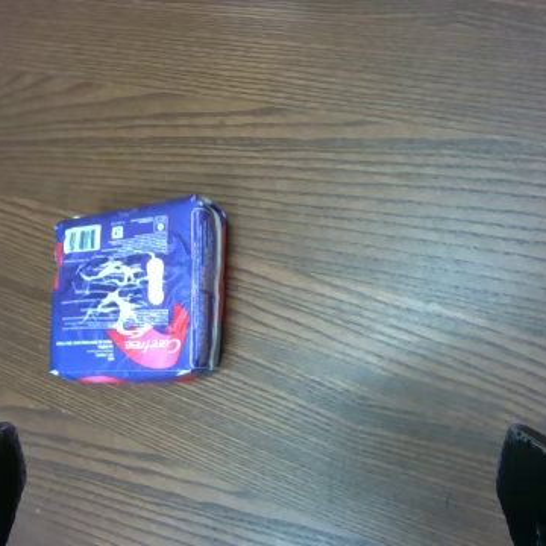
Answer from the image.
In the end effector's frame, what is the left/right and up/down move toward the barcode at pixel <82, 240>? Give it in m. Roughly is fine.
left: 0.13, then down: 0.06
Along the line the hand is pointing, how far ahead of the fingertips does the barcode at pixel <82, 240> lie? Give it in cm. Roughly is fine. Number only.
26
